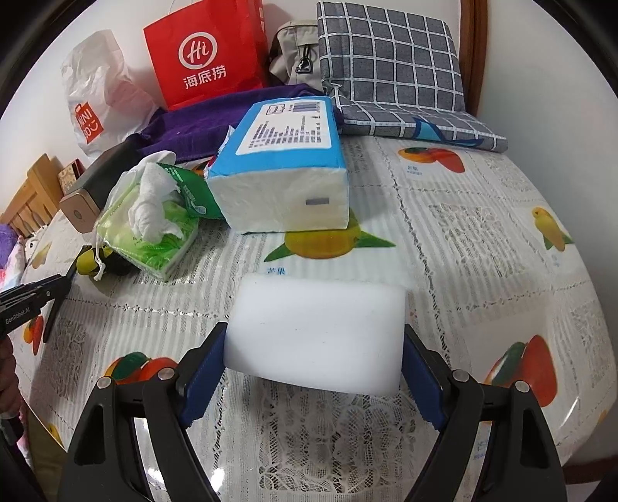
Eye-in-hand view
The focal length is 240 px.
From this vantage point, how far off is pixel (x=481, y=321)? (in m) No need to be exact. Leave out the unit.
0.12
I want the one farther from the camera, pixel (x=337, y=390) or pixel (x=344, y=185).
pixel (x=344, y=185)
Is pixel (x=392, y=161) less than 0.1 meters from the camera? Write 1 for yes and 0 for no.
0
Pixel (x=400, y=106) nearer to the lens than pixel (x=143, y=202)? Write 1 for yes and 0 for no.
0
Are the camera and pixel (x=404, y=197) separated by more than 0.3 meters? Write 1 for yes and 0 for no.
0
what is distance between pixel (x=481, y=321) and pixel (x=392, y=161)
(in m) No need to be exact. Leave out the unit.
0.18
